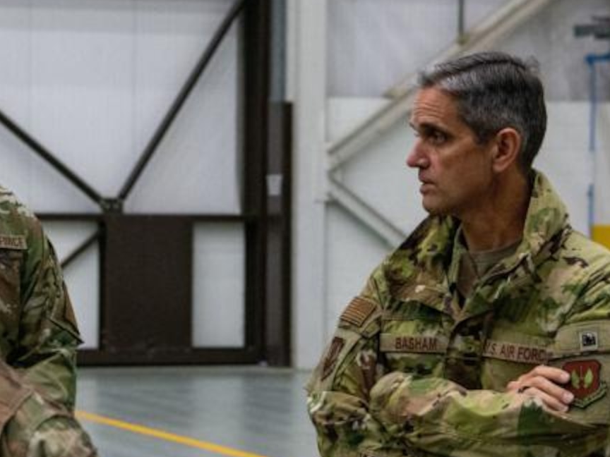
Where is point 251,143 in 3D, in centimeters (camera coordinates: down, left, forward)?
(-85, 54, 1976)

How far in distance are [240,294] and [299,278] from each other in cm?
86

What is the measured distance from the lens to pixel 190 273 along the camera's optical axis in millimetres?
19432

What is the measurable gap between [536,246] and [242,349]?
51.9 ft

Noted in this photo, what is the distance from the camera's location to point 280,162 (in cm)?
1945

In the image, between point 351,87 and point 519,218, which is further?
point 351,87

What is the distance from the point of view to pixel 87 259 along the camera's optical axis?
19182 millimetres

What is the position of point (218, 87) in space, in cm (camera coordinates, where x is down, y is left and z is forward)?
(-141, 87, 1967)

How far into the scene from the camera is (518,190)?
13.6 feet

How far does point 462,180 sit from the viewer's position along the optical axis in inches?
161

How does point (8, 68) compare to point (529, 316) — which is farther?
point (8, 68)

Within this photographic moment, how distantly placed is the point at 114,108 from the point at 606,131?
5.04 m

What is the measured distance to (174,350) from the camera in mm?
19414

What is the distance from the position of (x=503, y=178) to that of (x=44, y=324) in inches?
41.7

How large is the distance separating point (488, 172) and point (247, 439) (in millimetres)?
9973

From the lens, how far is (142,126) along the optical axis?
19.3m

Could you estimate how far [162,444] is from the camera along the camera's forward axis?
13.4 metres

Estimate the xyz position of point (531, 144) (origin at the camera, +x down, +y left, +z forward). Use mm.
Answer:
(-176, -472, 4139)

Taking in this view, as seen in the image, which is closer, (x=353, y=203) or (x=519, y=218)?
(x=519, y=218)

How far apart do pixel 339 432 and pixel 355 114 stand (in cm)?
1576

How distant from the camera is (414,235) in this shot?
4301mm
